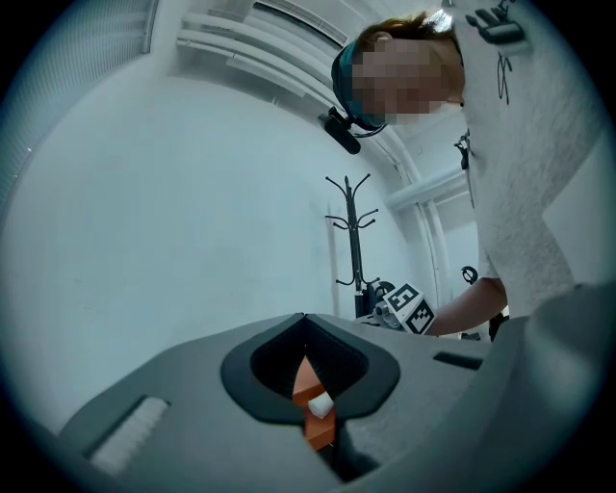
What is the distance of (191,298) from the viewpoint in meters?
0.483

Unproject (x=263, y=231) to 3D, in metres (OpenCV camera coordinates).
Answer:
(-0.231, -0.066, 0.740)

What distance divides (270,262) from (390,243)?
137.2 centimetres

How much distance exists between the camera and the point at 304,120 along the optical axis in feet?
4.102

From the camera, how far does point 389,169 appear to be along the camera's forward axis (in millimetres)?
1992

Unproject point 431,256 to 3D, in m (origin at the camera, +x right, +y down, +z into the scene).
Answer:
(1.467, 0.148, 1.408)

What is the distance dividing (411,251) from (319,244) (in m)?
1.634

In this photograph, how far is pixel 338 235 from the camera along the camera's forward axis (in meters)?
1.047

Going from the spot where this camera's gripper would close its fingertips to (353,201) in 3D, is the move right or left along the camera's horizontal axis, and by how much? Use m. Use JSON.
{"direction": "right", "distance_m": 0.286}

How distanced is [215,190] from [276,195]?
1.138ft

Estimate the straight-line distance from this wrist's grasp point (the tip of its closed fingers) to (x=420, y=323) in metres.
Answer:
0.219

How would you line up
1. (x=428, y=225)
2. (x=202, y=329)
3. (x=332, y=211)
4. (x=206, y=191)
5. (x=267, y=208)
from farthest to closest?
1. (x=428, y=225)
2. (x=332, y=211)
3. (x=267, y=208)
4. (x=206, y=191)
5. (x=202, y=329)

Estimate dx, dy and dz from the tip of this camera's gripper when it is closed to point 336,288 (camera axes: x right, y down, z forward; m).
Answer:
(0.181, 0.235, 0.803)

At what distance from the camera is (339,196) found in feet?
3.867

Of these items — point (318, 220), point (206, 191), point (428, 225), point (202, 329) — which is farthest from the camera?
point (428, 225)

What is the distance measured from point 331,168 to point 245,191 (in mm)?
851

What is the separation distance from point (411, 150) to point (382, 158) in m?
0.489

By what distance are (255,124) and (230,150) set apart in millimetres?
380

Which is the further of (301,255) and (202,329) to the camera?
(301,255)

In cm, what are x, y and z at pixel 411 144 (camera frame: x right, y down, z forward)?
(160.1, -153.0, 169.4)

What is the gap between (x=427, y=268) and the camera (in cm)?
142.7

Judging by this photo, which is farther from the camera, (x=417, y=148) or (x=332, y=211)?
(x=417, y=148)

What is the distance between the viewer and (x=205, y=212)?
59.7cm

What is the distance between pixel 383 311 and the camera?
24.9 centimetres

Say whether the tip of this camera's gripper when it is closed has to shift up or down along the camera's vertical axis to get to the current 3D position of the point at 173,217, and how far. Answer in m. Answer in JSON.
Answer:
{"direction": "up", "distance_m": 0.174}

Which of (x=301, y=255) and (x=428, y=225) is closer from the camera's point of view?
(x=301, y=255)

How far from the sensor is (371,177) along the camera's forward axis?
66.37 inches
